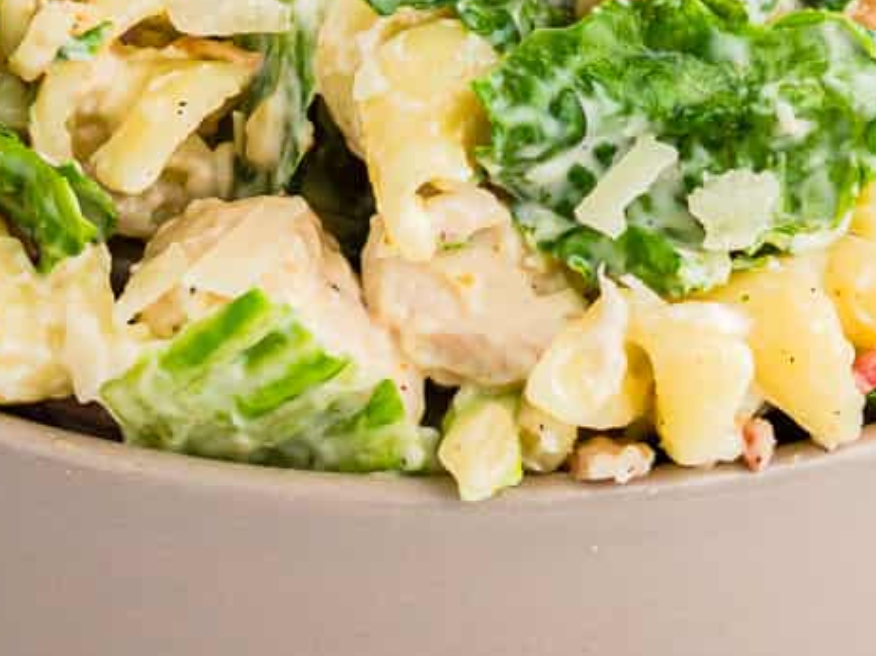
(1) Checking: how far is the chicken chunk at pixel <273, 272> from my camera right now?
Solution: 0.514 meters
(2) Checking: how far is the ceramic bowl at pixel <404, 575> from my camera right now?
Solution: 0.517 meters
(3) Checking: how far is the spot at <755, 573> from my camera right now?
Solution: 0.523 meters
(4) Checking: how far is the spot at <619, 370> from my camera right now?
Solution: 0.512 meters
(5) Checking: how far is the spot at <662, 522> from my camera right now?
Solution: 0.516 meters
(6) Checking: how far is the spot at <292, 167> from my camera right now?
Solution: 0.536 meters
